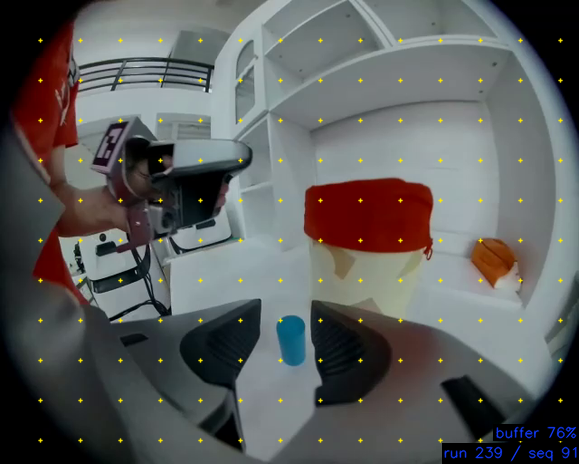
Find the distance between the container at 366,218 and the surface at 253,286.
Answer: Approx. 10.8 inches
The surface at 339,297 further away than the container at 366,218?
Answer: Yes
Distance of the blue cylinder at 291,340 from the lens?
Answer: Approx. 4.3 inches
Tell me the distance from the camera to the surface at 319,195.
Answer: Approx. 5.9 inches
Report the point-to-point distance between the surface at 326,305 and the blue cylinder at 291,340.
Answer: Approx. 2.2 inches
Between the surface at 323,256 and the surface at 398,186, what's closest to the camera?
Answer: The surface at 398,186
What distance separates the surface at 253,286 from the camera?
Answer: Approx. 11.6 inches
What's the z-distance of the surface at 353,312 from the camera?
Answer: Approx. 3.0 inches
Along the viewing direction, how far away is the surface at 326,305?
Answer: Approx. 3.7 inches
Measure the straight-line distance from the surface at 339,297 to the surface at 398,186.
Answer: Approx. 5.4 inches
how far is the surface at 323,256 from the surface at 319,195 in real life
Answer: Approx. 2.8 inches
